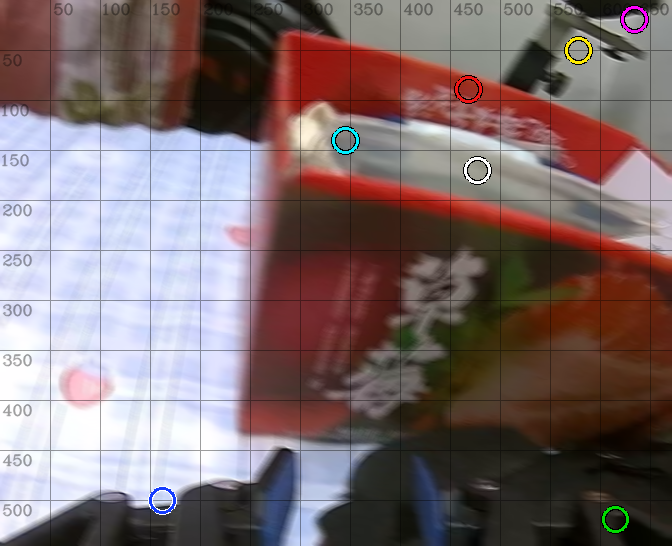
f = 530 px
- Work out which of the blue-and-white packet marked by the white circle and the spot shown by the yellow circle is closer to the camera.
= blue-and-white packet marked by the white circle
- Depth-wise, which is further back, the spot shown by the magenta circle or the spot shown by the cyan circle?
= spot shown by the magenta circle
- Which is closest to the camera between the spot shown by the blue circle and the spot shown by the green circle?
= spot shown by the green circle
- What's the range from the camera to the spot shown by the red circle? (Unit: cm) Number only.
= 36.4
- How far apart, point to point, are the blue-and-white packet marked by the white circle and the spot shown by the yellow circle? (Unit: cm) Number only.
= 118.0
